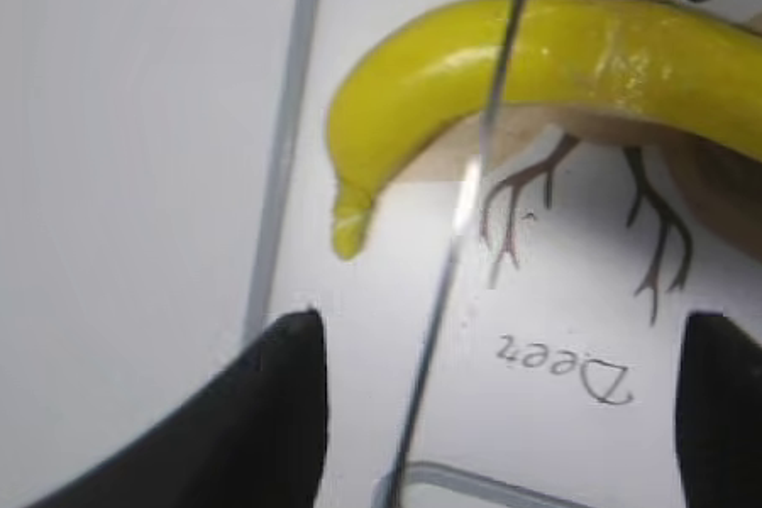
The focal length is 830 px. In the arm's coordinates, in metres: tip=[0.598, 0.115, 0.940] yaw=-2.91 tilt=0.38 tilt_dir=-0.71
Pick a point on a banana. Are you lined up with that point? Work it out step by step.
Banana: at (615, 88)
Spot straight below the gripper: (602, 231)
Gap right in the picture ≈ 0.007 m
Gap up in the picture ≈ 0.046 m
Picture right, in the arm's axes = (cos(yaw), sin(yaw)) = (cos(-2.91), sin(-2.91)) = (-0.973, -0.230)
Picture up, in the arm's axes = (-sin(yaw), cos(yaw)) = (0.230, -0.973)
Move = gap right × picture right + gap up × picture up = 0.007 × (-0.973, -0.230) + 0.046 × (0.230, -0.973) = (0.004, -0.046) m
New position = tip + move = (0.598, 0.115) + (0.004, -0.046) = (0.602, 0.069) m
Length of the move = √(0.004² + (-0.046)²) = 0.046 m
Lined up (within 0.02 m)? 0.046 ≥ 0.02, so no
